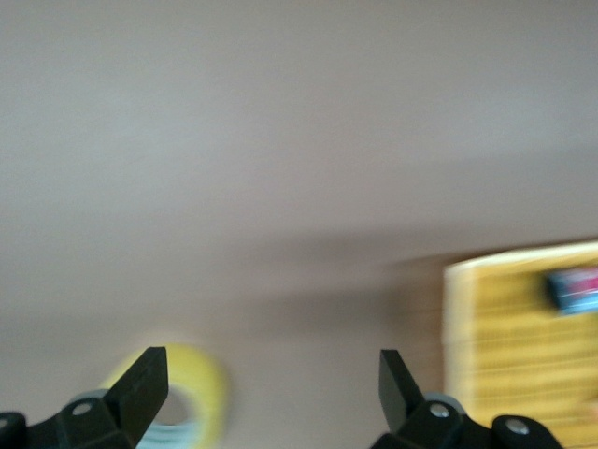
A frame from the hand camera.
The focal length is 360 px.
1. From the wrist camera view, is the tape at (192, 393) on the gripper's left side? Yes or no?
Yes.
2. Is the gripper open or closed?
The gripper is open, with its two fingers spread well apart.
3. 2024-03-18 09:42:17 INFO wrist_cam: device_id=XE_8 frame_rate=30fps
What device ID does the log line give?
The device ID in the log line is XE_8.
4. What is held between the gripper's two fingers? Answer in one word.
Nothing
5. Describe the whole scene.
Two black gripper fingers reach in from the bottom edge over a plain greyish surface. A yellow ring that looks like a roll of tape is behind the left finger, and on the right is a yellowish, wood-like box or tray with a small dark, blue and pink item in it. The picture is blurry.
